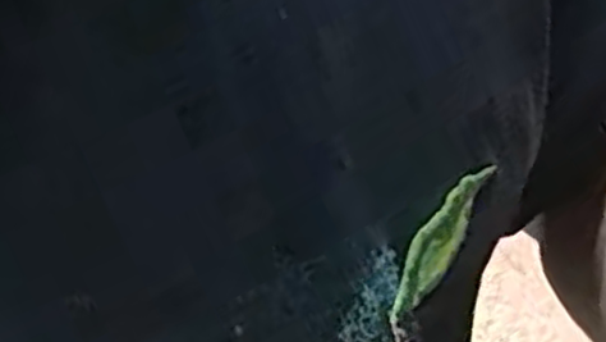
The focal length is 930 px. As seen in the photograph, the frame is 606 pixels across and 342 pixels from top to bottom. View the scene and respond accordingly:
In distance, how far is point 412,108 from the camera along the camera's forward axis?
0.232 metres

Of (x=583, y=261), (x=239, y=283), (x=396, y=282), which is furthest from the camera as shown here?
(x=583, y=261)

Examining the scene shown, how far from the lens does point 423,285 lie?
24.3 cm

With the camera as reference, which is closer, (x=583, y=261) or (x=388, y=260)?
(x=388, y=260)

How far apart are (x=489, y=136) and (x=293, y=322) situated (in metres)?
0.075

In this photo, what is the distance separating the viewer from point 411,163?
0.768 feet

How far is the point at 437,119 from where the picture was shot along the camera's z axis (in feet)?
0.778

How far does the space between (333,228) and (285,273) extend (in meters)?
0.016

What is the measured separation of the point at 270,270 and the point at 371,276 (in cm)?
2.9

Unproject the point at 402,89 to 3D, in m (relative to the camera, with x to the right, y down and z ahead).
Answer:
(0.024, -0.020, 0.230)

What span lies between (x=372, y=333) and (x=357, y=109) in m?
0.056

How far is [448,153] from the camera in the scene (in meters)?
0.241

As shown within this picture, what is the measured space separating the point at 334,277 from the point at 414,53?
0.059 m

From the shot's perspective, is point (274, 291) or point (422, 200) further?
point (422, 200)

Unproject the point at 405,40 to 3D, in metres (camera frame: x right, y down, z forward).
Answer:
(0.025, -0.032, 0.229)

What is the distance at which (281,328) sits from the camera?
220 mm

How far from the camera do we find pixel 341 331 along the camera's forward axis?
8.95 inches

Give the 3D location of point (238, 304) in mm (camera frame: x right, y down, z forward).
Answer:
(-15, 30, 215)

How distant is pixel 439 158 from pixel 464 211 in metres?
0.018

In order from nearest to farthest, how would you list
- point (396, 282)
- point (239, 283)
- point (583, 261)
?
point (239, 283)
point (396, 282)
point (583, 261)

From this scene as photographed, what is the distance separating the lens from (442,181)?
0.242 metres

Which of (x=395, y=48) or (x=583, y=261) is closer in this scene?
(x=395, y=48)

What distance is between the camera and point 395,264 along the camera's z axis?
0.778 feet
